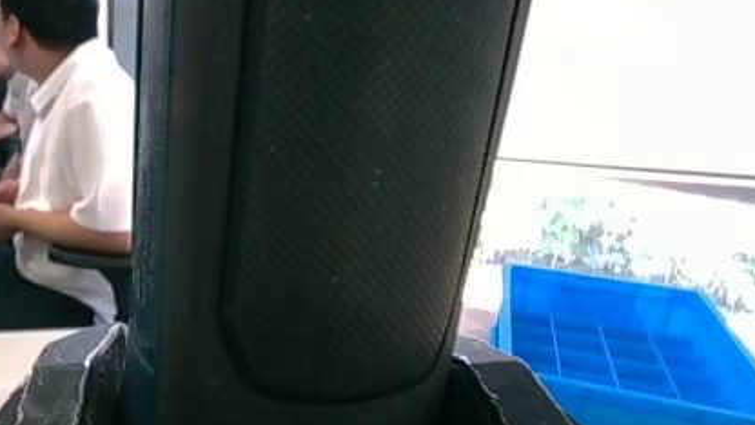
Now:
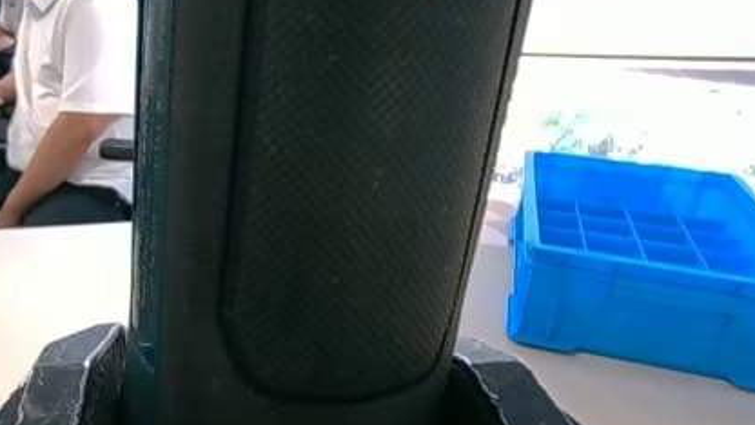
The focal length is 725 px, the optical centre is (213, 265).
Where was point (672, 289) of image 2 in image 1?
[639, 414]
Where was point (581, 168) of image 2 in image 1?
[557, 282]
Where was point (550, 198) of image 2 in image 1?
[527, 313]
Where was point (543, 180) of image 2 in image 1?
[520, 294]
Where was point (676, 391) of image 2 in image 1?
out of view
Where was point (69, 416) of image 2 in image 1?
on the gripper
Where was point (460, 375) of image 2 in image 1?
on the gripper
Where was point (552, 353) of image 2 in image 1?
out of view
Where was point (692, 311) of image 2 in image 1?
out of view
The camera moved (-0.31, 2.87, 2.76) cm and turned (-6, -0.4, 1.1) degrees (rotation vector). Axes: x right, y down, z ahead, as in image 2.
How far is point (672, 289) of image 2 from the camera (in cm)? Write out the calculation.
Match in image 1: (639, 414)
Lens distortion: small
With the camera's turn undone = (639, 414) rotated by (6, 0.4, -1.1) degrees = (641, 329)
Shift in y = 329 - 289 = 40 px
Pixels from centre = 329 - 265 = 64 px
Depth = (focal length * move down - pixels from centre * move ahead) / shift = (725 * 2.87 - 64 * 2.76) / 40 = (2080.75 - 176.64) / 40 = 1904.11 / 40 = 47.6 cm
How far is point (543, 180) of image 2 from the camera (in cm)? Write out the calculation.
Match in image 1: (520, 294)
Lens distortion: small
With the camera's turn undone = (520, 294) rotated by (6, 0.4, -1.1) degrees = (526, 212)
Shift in y = 212 - 180 = 32 px
Pixels from centre = 212 - 265 = -53 px
Depth = (focal length * move down - pixels from centre * move ahead) / shift = (725 * 2.87 - (-53) * 2.76) / 32 = (2080.75 - (-146.28)) / 32 = 2227.03 / 32 = 69.6 cm
